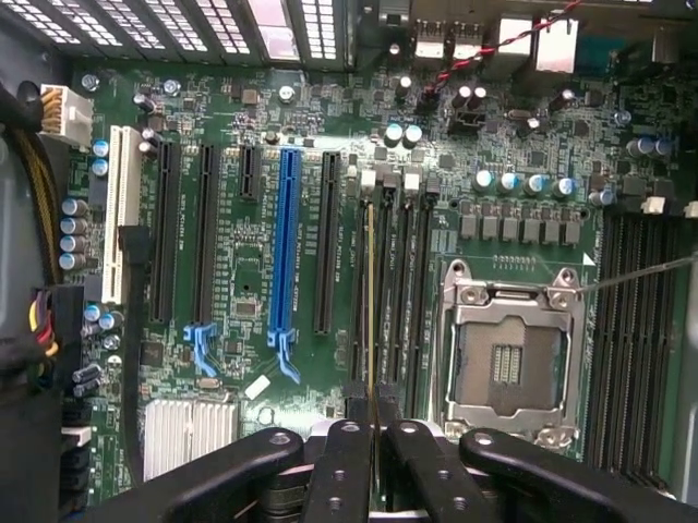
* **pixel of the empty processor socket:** <513, 348>
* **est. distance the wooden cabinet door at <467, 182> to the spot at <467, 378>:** No wooden cabinet door in this image
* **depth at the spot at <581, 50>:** 8.2 inches
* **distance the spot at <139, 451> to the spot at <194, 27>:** 8.1 inches
